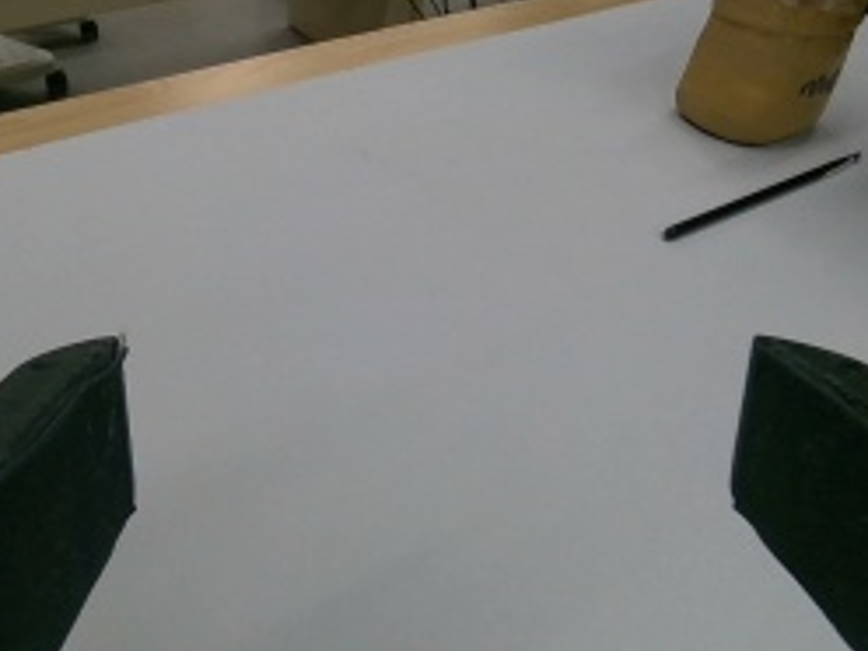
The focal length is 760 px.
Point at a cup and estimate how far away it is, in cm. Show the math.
Location: (757, 82)
Edges: (708, 20), (837, 74)
Apparent span = sqrt((837 - 708)^2 + (74 - 20)^2) = 140 px
Physical span ≈ 7.2 cm
Distance = focal length * physical span / apparent span = 760 * 7.2 / 140 = 39.1 cm
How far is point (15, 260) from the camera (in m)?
0.330
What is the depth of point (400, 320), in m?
0.304
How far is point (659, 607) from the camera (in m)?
0.212
